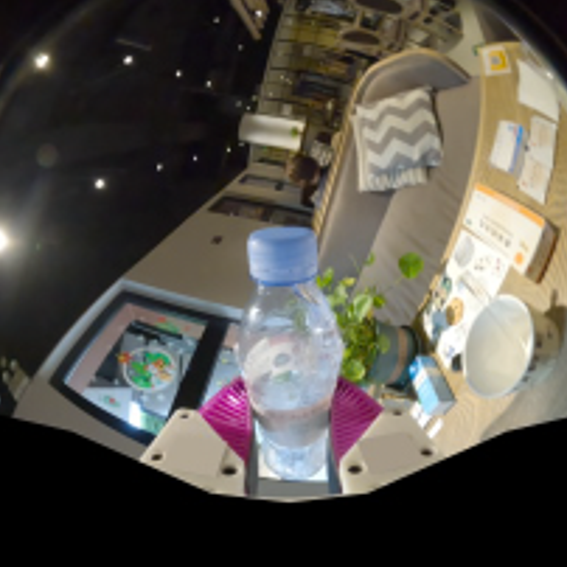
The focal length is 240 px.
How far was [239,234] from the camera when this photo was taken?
122.05 inches

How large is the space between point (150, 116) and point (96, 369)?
268.9 cm

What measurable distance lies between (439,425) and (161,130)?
11.401 feet

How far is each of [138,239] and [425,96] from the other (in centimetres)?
296.3

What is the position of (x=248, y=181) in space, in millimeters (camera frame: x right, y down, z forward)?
(-835, -2394, 5363)

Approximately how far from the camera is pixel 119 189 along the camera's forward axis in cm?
199.7

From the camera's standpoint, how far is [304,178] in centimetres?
144.3

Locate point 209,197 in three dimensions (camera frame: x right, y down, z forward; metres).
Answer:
(-1.346, -1.532, 4.087)

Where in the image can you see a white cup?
(498, 343)

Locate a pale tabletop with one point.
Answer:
(506, 262)

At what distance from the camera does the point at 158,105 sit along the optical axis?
206.6cm

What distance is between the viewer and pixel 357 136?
1028 mm

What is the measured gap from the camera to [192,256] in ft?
7.98

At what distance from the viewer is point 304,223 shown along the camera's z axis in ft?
13.64

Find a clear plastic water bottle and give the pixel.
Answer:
[293,360]

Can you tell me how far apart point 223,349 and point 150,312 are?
0.69 m

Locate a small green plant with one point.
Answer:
(369,318)

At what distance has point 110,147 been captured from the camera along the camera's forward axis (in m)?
1.67

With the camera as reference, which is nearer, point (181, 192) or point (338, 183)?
point (338, 183)

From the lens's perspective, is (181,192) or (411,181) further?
(181,192)

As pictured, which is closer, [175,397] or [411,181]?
[411,181]
